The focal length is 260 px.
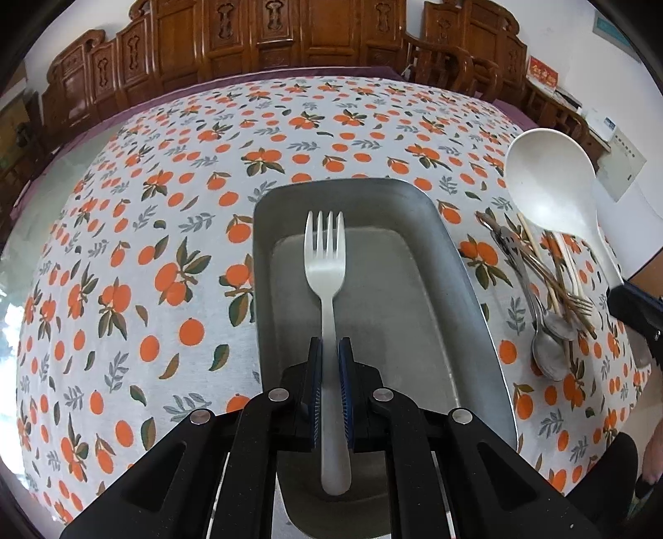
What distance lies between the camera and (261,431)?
62 mm

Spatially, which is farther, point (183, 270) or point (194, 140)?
point (194, 140)

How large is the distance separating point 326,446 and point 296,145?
30.6cm

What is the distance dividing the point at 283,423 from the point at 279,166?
0.839 feet

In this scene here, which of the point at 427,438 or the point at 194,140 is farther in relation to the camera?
the point at 194,140

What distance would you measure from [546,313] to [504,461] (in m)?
0.221

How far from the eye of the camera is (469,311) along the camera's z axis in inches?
5.41

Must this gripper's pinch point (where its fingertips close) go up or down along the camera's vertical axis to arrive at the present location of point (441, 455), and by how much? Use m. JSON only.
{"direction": "down", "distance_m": 0.019}

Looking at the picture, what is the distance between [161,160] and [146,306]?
233 millimetres

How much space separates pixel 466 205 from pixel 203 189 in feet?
0.943

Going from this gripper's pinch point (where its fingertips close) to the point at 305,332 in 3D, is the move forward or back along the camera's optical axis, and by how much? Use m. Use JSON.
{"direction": "forward", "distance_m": 0.036}

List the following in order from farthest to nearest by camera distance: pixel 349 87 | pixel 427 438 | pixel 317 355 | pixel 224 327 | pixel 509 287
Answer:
pixel 349 87 → pixel 509 287 → pixel 224 327 → pixel 317 355 → pixel 427 438

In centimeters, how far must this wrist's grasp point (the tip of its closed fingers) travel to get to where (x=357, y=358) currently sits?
3.8

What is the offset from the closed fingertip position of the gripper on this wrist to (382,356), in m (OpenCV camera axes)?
(0.034, 0.015, 0.032)

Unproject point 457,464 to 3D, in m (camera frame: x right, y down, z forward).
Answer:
(0.033, 0.048, 0.048)

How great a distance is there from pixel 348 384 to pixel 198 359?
4.78 inches

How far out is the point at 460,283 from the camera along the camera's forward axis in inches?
5.71

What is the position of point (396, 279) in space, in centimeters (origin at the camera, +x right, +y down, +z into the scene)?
(5.0, -0.2, 19.1)

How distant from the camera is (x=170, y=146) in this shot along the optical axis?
28.8 cm

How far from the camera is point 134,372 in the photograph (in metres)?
0.144

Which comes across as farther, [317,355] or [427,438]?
[317,355]

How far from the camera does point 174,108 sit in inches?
14.84

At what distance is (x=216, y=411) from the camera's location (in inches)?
5.50

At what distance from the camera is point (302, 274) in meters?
0.188

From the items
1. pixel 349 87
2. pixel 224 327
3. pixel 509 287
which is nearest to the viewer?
pixel 224 327

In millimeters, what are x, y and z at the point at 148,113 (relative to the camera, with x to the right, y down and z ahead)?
(-425, -393, 380)

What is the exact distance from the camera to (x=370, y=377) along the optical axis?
9.2 centimetres
